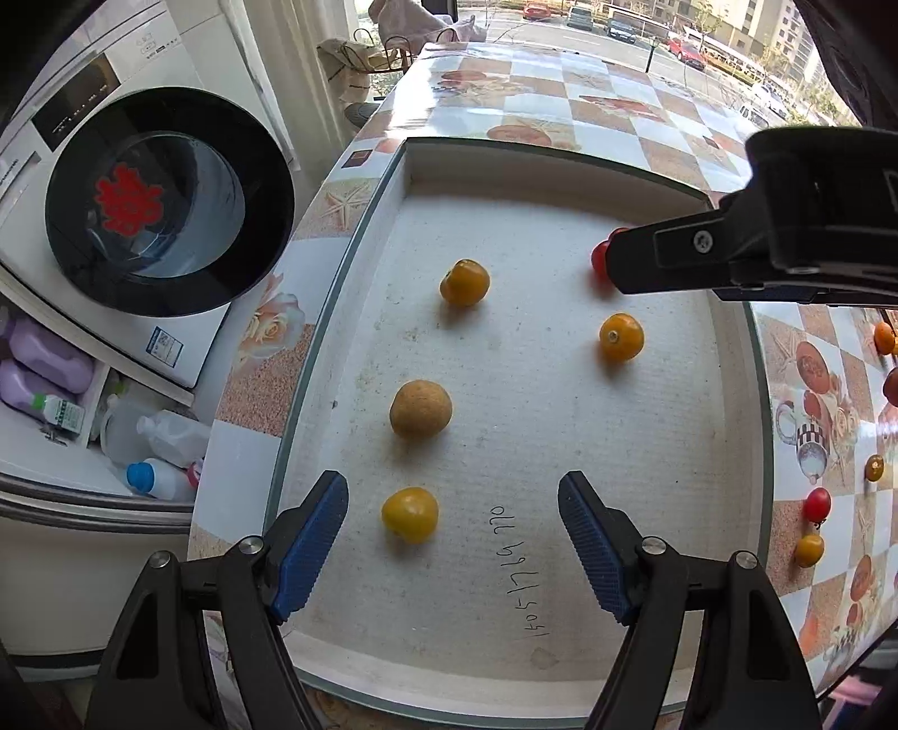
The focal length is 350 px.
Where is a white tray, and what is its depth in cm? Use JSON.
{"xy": [561, 185], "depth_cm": 19.2}
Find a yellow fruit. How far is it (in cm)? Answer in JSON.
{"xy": [410, 514], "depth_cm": 12.1}
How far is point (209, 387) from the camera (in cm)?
77.1
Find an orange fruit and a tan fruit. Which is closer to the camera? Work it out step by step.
Orange fruit: pixel (463, 282), depth ≈ 15.4 cm
Tan fruit: pixel (421, 407), depth ≈ 13.1 cm
Comparison: 13.1 < 15.4
Closer to the camera: tan fruit
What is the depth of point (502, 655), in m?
0.11
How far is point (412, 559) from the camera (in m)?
0.13
